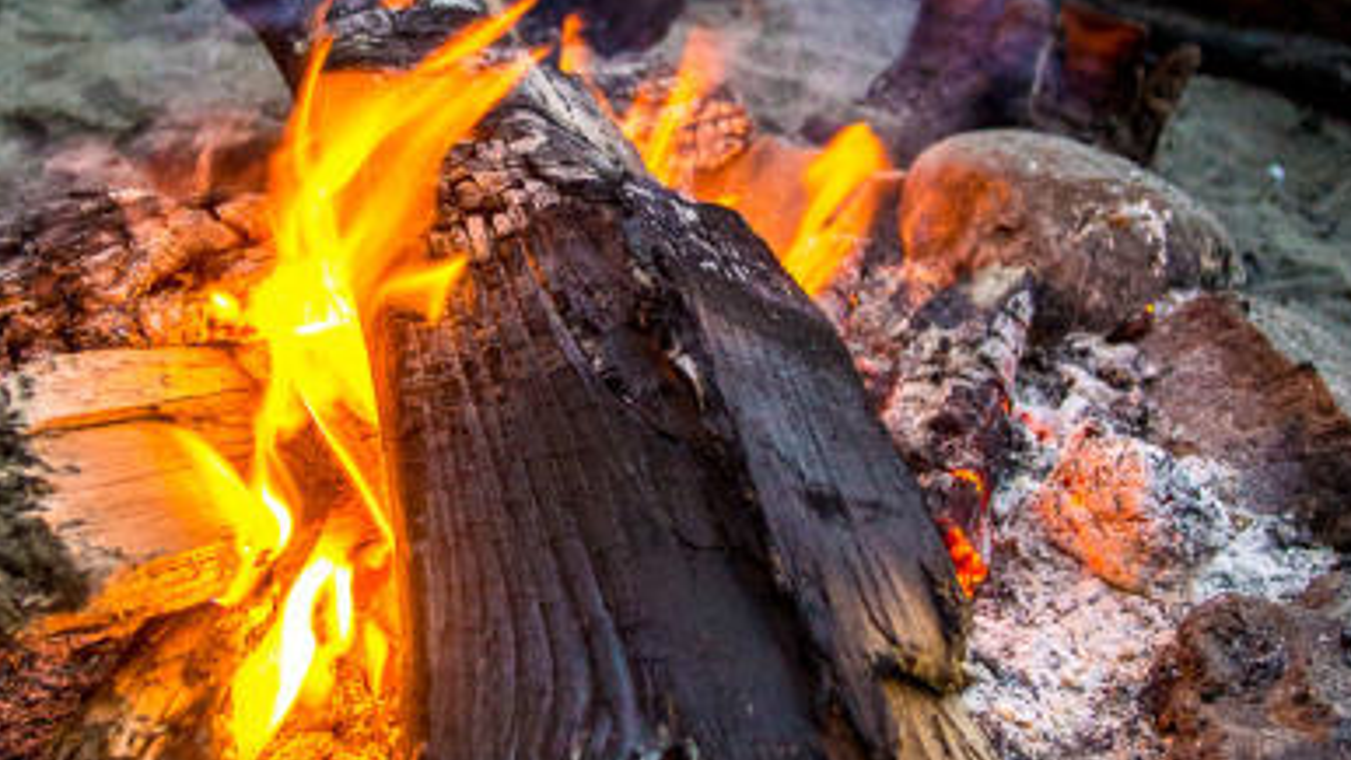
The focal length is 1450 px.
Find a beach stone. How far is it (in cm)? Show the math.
Position in the image: (1058, 225)
Opposite edges: (904, 187), (1237, 271)
Span in pixels = sqrt((1237 - 904)**2 + (271 - 187)**2) = 343 px
Actual span ~ 17.4 cm
Distance from the camera = focal length * actual span / span in pixels = 1450 * 17.4 / 343 = 73.6 cm
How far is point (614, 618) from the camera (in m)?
0.449
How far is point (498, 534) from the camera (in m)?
0.474
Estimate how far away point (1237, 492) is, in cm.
62.5
